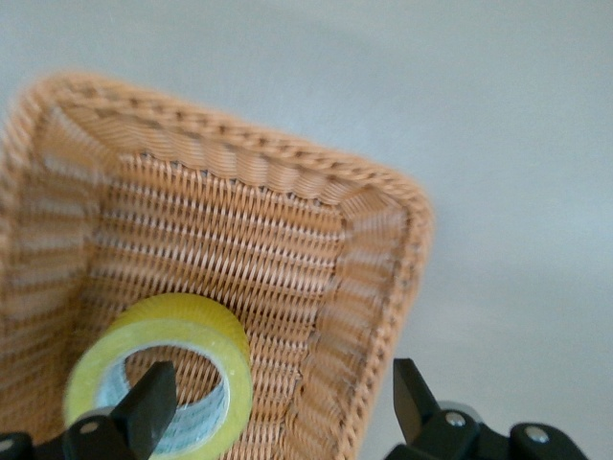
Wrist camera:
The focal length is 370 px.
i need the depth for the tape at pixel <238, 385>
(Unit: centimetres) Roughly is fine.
~23 cm
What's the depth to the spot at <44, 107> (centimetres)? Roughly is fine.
~19 cm
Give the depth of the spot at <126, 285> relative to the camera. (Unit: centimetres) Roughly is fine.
~26 cm
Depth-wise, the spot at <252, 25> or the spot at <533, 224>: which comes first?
The spot at <252, 25>
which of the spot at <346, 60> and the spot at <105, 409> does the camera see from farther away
The spot at <346, 60>
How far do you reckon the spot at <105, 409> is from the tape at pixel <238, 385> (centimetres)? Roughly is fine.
~11 cm
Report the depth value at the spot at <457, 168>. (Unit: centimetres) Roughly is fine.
~30 cm
